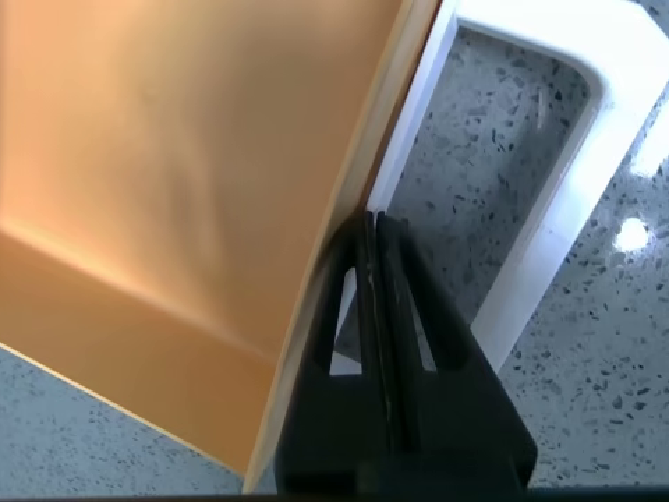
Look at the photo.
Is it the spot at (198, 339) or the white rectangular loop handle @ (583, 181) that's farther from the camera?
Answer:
the spot at (198, 339)
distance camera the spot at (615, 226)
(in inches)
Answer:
about 5.8in
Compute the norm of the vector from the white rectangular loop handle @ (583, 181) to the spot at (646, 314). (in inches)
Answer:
about 2.1in
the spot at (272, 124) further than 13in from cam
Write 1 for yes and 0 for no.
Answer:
0
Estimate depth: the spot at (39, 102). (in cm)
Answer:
about 20.2cm
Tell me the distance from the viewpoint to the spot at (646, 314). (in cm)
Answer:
about 15.3cm
